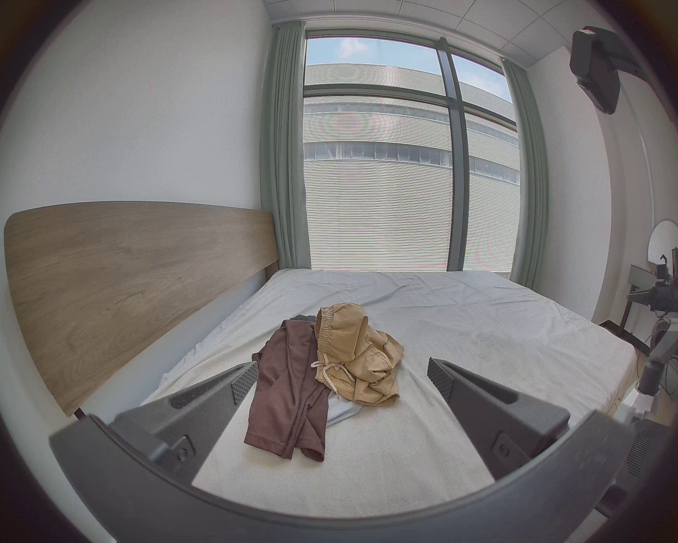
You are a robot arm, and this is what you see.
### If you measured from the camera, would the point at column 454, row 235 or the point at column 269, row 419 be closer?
point at column 269, row 419

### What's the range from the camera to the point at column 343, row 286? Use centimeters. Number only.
112.3

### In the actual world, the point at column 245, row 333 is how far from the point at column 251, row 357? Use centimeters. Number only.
15.0

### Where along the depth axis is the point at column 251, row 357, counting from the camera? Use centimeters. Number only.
48.0

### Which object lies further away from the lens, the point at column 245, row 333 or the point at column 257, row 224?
point at column 257, row 224

